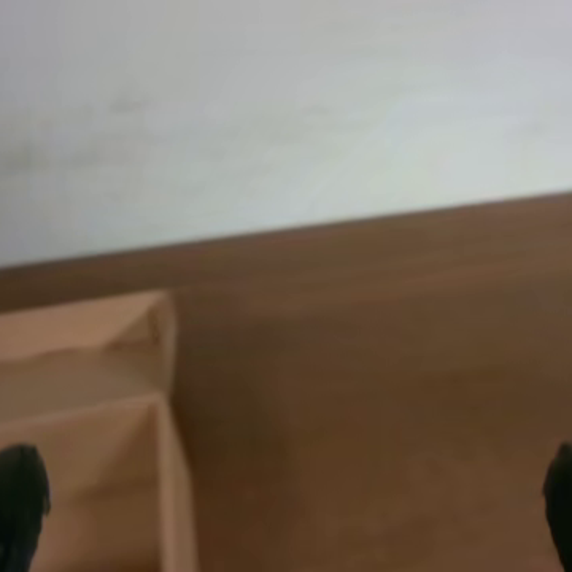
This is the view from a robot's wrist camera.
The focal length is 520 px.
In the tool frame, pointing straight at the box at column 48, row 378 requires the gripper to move down.
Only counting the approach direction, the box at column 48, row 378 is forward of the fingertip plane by 26.0cm.
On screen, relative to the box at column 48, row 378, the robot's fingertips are lower.
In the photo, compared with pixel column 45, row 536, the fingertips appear higher.
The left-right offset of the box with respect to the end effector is 20.0cm to the left.
